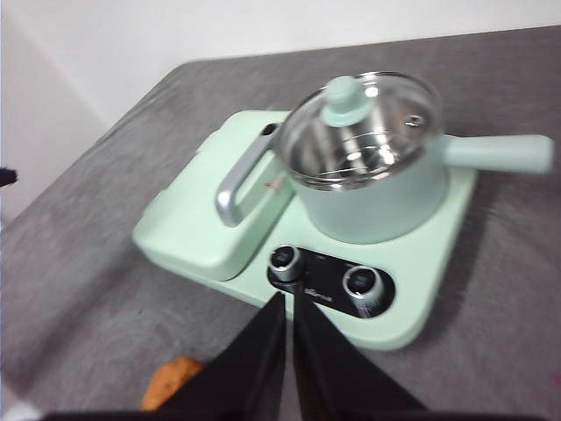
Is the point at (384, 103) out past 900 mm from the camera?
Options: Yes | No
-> No
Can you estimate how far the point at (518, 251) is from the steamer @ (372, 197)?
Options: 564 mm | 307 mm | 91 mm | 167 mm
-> 167 mm
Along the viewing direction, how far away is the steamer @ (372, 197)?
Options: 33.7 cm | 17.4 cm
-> 33.7 cm
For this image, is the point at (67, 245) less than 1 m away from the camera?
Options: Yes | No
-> Yes
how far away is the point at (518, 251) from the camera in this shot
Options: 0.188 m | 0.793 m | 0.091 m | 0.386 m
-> 0.386 m
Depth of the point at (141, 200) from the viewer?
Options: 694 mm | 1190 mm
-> 694 mm
